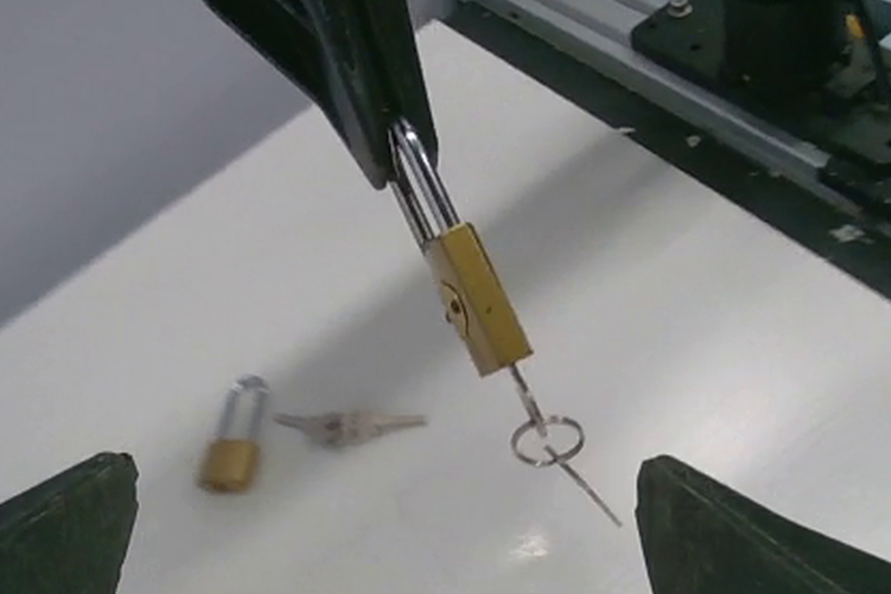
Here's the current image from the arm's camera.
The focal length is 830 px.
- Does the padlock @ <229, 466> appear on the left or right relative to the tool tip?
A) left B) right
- A
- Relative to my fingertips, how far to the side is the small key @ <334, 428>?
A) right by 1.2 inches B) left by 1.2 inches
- B
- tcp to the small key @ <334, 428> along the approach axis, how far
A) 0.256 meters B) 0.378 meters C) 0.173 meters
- C
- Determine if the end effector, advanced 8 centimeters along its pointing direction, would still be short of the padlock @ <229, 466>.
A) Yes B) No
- A
